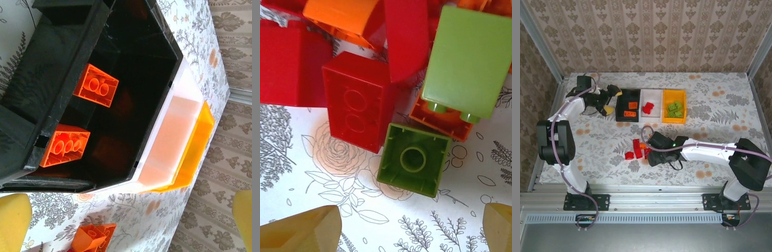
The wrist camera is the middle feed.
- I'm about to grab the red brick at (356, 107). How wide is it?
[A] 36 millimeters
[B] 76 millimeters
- A
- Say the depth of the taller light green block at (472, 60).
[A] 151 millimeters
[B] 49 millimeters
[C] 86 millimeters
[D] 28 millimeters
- C
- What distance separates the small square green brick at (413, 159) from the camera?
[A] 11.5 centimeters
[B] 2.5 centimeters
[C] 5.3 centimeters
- A
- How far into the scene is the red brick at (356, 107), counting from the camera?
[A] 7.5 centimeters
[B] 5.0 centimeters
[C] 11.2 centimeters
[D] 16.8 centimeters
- C
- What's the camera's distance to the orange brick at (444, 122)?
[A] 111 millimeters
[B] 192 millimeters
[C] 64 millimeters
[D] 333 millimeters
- A
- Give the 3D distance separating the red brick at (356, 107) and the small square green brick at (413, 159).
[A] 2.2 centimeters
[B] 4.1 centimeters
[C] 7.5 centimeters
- B
